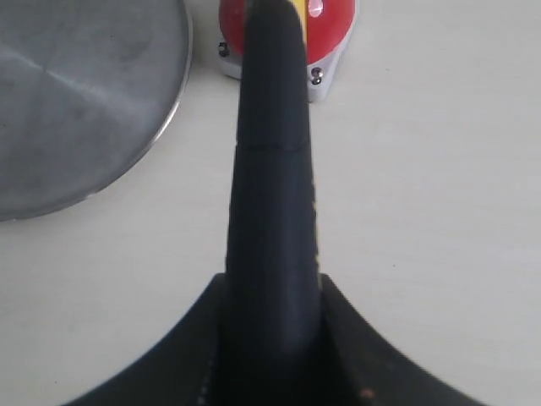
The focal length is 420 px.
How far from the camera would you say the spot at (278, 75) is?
0.101 m.
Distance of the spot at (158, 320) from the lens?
0.276 m.
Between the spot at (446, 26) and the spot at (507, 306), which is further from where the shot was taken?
The spot at (446, 26).
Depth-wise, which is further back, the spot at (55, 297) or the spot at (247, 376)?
The spot at (55, 297).
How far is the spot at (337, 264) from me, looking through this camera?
0.270 m.
